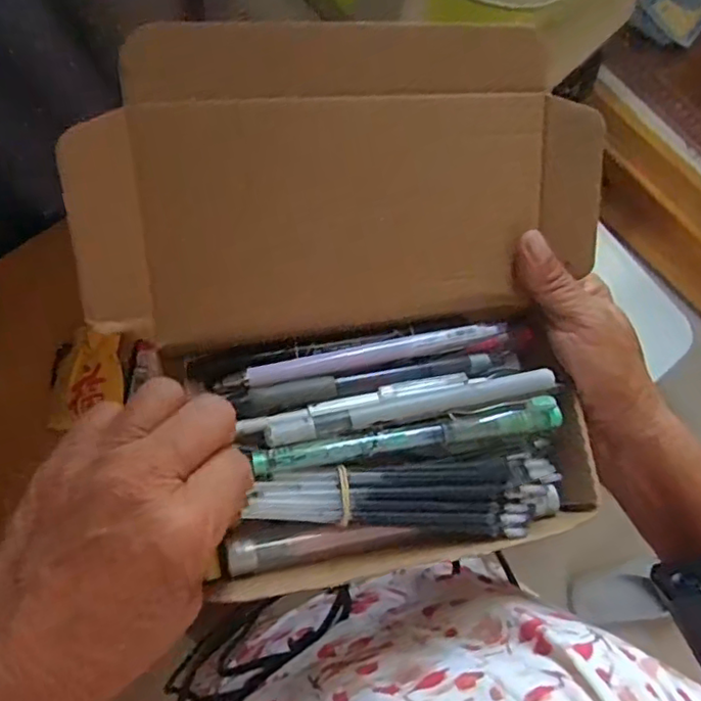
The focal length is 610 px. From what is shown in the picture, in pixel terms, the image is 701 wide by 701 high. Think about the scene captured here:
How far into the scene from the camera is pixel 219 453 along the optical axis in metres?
0.225

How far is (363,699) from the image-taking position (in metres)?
0.269

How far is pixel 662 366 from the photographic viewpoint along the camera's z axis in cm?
113.0

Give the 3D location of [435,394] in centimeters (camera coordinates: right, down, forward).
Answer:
(3.9, 2.0, 28.3)

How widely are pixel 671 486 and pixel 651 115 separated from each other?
3.378ft

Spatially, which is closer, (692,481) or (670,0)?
(692,481)

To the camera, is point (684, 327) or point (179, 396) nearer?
point (179, 396)

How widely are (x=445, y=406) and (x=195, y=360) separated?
0.118m

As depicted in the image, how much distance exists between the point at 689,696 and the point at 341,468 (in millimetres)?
155

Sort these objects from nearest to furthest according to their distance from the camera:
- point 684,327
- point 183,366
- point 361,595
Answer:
point 183,366, point 361,595, point 684,327

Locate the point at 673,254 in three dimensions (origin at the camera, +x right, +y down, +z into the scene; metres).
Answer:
(0.636, -0.189, 1.222)

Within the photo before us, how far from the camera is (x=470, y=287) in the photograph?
0.309m

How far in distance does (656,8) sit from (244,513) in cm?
126.4

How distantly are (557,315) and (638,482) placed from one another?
0.316ft

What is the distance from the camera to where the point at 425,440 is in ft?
0.918

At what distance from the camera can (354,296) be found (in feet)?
1.004

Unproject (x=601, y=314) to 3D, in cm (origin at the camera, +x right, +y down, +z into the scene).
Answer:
(11.9, -1.7, 29.5)

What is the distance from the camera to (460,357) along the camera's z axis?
300 mm

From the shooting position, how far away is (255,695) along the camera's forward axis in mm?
318

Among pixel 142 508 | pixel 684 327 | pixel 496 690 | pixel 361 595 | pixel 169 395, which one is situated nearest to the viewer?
pixel 142 508

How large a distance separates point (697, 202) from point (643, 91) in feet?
0.879

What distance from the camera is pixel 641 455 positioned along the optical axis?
0.310 m

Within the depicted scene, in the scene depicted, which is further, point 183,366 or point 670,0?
point 670,0
